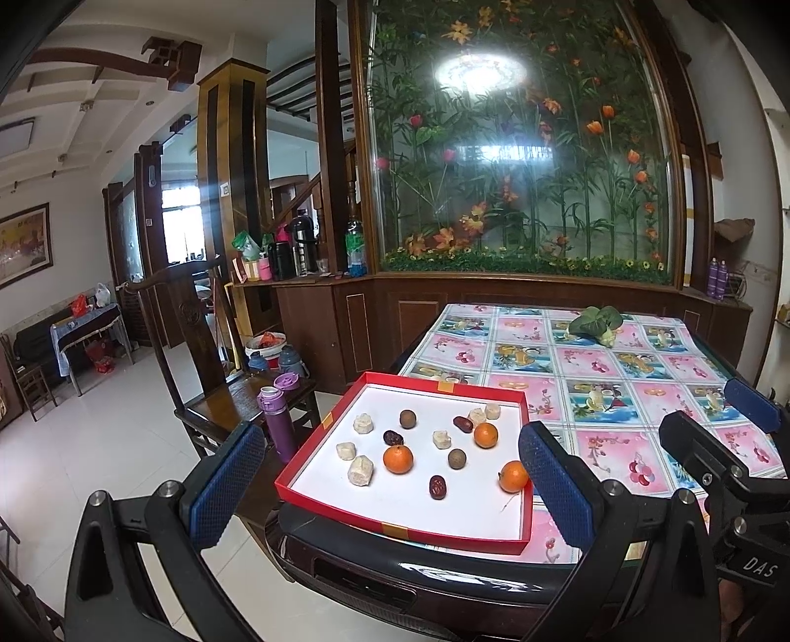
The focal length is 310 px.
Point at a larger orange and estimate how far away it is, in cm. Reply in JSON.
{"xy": [399, 460], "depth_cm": 30.0}
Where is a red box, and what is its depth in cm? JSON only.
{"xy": [473, 511], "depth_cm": 25.6}
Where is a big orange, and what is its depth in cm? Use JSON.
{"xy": [487, 433], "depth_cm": 33.3}
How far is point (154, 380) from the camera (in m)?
2.089
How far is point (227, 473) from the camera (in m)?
0.077
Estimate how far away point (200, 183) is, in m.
1.716
